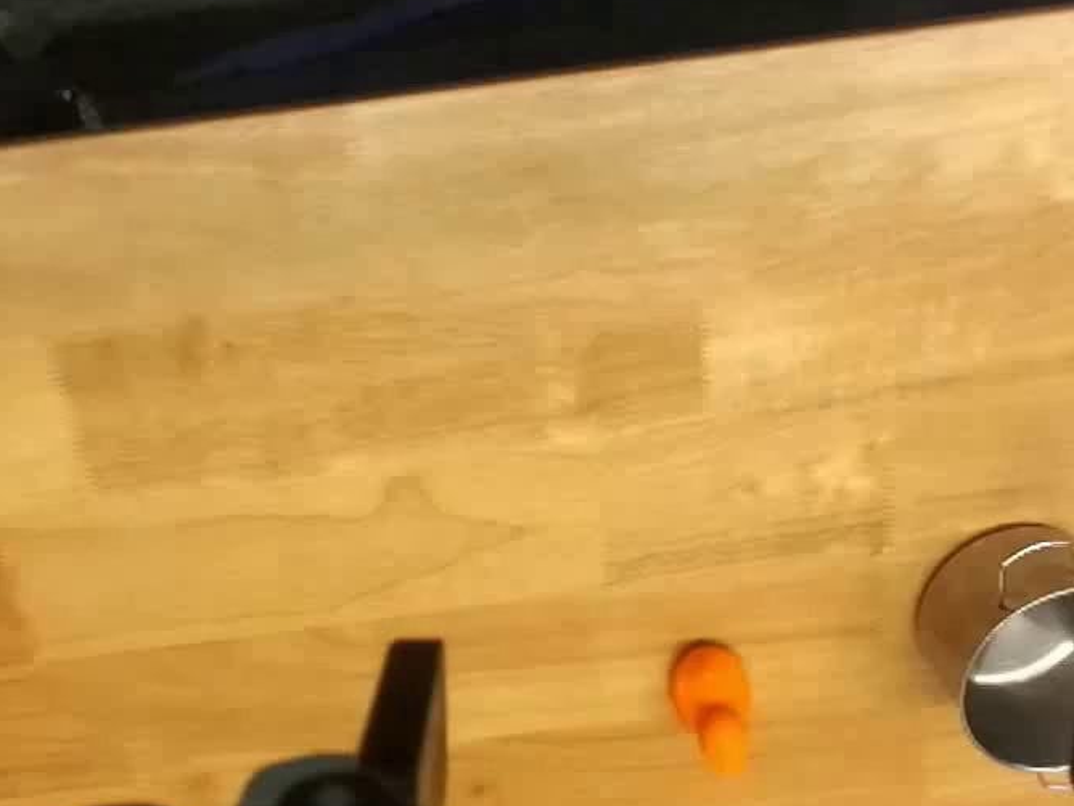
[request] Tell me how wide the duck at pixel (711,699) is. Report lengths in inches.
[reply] 1.5 in
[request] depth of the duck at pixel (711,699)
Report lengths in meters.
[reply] 0.555 m
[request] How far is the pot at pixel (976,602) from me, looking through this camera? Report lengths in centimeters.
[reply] 53.1 cm
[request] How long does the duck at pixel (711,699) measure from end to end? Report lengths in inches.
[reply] 2.4 in
